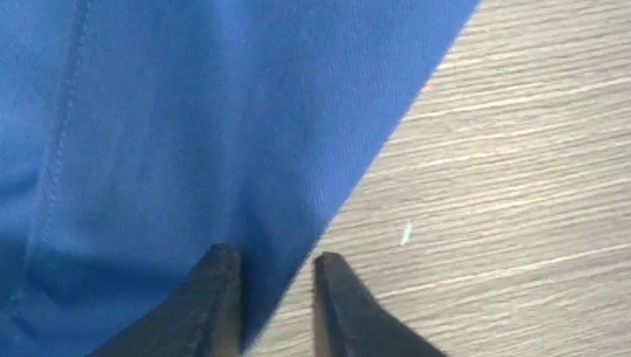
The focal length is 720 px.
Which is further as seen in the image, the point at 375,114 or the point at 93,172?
the point at 93,172

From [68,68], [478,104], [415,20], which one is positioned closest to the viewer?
[415,20]

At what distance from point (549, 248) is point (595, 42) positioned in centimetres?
7.9

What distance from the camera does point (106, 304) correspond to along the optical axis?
0.203 meters

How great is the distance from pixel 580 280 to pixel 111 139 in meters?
0.189

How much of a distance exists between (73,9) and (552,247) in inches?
7.43

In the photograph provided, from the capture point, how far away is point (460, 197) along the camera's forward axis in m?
0.249

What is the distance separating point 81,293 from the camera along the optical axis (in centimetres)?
20.3

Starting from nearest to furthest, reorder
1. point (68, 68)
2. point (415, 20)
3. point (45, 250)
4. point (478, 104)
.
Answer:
point (415, 20), point (68, 68), point (45, 250), point (478, 104)

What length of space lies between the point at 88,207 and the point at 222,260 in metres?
0.075

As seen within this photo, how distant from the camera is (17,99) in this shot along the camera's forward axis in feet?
0.583

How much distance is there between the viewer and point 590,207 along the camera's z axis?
26.5 cm

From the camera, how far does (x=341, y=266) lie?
5.20 inches

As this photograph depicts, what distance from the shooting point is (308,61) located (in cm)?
15.8

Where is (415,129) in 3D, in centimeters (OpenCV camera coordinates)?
(3.2, -1.6, 23.3)

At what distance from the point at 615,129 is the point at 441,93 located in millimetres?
68

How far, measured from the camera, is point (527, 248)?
267 millimetres

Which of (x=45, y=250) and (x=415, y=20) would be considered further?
(x=45, y=250)

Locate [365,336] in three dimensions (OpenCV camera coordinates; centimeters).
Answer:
(0.7, 2.1, 9.6)

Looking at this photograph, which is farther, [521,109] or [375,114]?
[521,109]

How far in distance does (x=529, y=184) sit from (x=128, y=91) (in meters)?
0.144

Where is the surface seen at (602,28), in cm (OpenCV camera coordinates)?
(9.1, -4.8, 23.1)

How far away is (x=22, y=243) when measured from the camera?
19.5 centimetres
